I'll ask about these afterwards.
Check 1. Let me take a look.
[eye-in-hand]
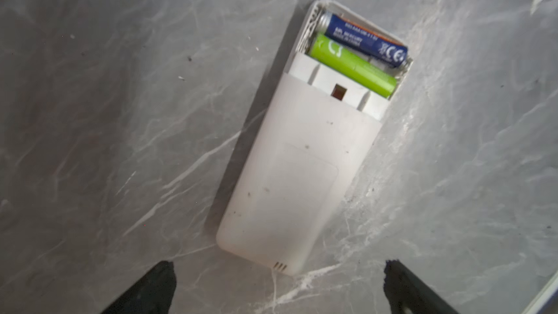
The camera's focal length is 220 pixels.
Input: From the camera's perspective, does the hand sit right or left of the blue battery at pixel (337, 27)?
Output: Left.
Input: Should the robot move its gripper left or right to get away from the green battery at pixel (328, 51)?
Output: Left.
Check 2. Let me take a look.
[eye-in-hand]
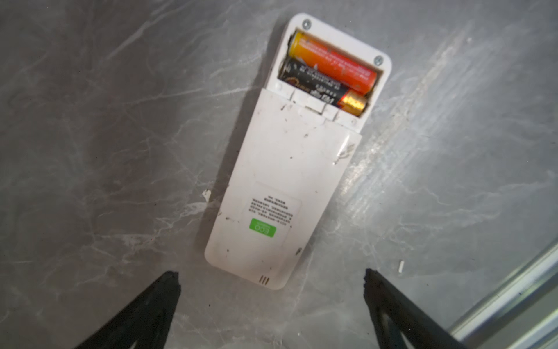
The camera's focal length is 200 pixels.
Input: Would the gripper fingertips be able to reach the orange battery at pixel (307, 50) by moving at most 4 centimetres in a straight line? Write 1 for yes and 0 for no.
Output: 0
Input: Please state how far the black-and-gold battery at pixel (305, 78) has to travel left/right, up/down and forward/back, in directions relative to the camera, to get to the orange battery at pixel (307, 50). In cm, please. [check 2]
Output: 0.0 centimetres to the right, 1.1 centimetres up, 0.3 centimetres back.
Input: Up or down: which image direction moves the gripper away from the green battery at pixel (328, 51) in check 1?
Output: Down.
